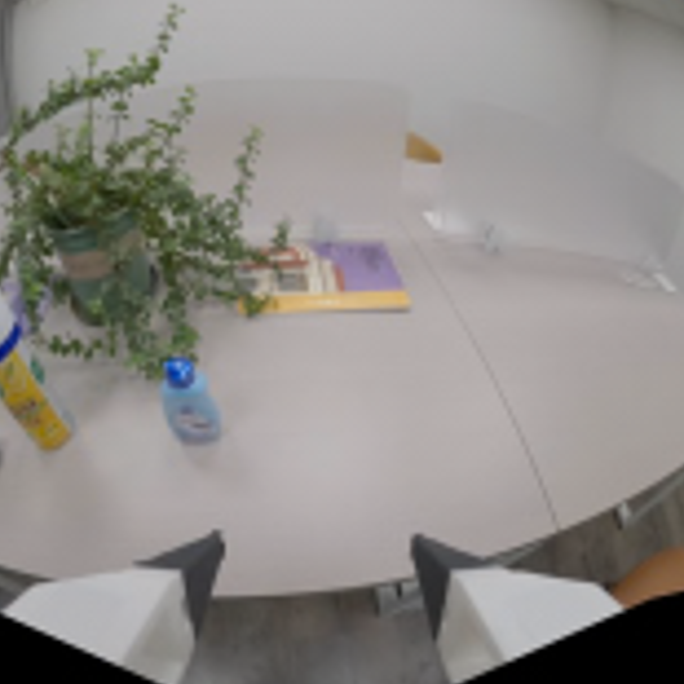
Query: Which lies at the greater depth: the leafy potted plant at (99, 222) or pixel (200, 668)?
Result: pixel (200, 668)
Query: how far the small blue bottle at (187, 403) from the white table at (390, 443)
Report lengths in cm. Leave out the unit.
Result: 21.6
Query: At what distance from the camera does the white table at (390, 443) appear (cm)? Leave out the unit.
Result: 40.8
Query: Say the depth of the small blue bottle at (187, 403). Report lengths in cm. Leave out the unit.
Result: 33.3
